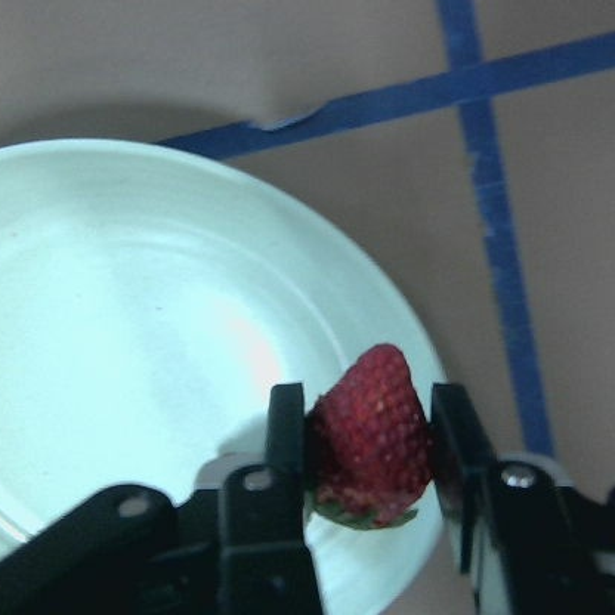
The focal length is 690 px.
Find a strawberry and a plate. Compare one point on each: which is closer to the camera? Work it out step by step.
Strawberry: pixel (365, 429), depth: about 15.0 cm
Plate: pixel (74, 318), depth: about 22.3 cm
Depths: 15.0 < 22.3
Closer: strawberry
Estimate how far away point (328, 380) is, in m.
0.22
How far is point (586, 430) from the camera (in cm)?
23.4
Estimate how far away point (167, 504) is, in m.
0.11
